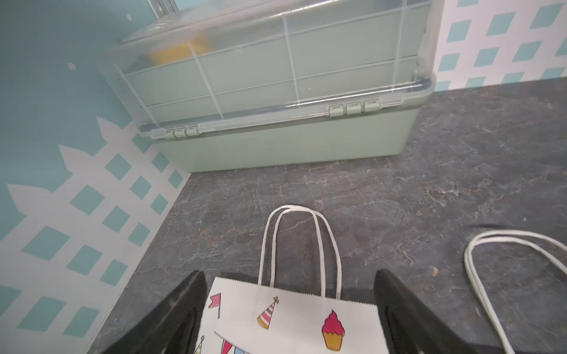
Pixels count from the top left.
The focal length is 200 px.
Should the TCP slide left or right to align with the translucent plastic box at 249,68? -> left
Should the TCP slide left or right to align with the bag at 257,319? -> left
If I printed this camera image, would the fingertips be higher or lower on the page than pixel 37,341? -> higher
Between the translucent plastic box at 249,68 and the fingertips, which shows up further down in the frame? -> the fingertips
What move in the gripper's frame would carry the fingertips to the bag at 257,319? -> left by 3.0 centimeters / down by 13.0 centimeters / forward by 5.5 centimeters
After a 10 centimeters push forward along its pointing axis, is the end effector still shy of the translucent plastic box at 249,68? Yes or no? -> yes
